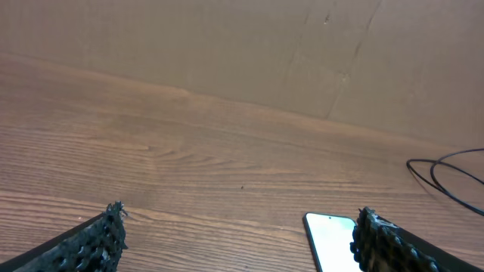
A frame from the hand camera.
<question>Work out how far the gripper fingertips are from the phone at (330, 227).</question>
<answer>269 mm, roughly.</answer>
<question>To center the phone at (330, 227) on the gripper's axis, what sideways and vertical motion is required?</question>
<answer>Go 115 mm to the right and 177 mm down.</answer>
